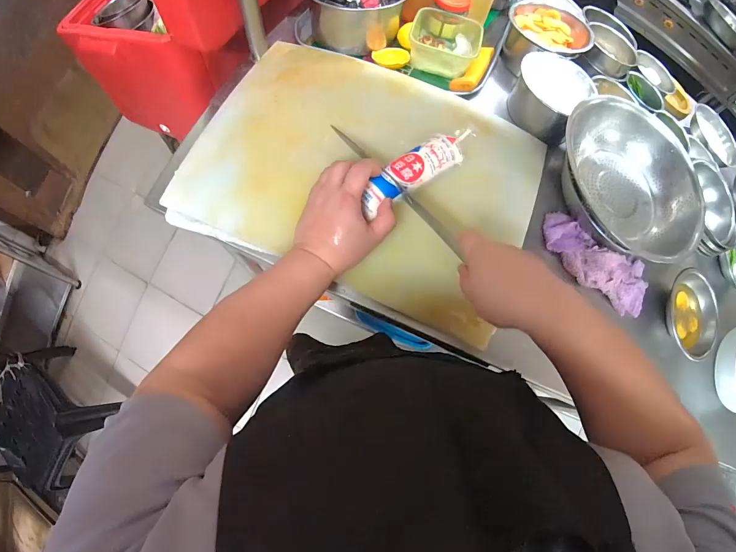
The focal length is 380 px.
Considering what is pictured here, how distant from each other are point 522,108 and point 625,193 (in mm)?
212

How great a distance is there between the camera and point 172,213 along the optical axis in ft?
1.58

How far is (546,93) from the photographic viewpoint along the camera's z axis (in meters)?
0.47

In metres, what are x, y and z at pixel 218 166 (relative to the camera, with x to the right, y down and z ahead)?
(-0.207, -0.154, 0.482)

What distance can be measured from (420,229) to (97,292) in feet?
4.56

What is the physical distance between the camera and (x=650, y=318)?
20.35 inches

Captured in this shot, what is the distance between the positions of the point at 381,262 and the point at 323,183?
120mm

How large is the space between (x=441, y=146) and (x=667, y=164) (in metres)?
0.40

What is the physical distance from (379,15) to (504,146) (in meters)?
0.29

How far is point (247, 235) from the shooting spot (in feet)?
1.58

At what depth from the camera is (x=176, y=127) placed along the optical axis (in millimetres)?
858

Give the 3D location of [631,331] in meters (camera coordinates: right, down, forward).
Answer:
(0.443, 0.088, 0.517)

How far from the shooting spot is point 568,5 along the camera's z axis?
1.820ft

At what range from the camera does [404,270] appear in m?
0.46

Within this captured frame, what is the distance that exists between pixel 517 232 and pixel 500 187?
0.220 feet

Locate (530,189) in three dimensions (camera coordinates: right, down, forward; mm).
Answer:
(234, -127, 501)

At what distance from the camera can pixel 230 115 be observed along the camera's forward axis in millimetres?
505

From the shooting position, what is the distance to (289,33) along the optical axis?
568mm

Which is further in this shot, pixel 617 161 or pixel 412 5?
pixel 412 5
